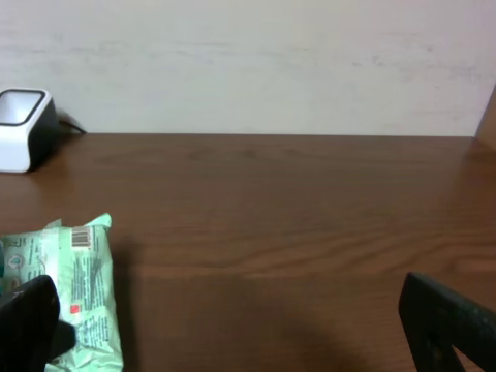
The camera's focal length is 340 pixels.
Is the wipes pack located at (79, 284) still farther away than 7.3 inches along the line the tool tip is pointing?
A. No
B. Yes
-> A.
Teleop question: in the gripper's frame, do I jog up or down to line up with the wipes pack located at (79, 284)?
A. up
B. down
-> B.
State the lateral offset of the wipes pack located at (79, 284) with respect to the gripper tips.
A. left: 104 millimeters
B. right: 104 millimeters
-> A.
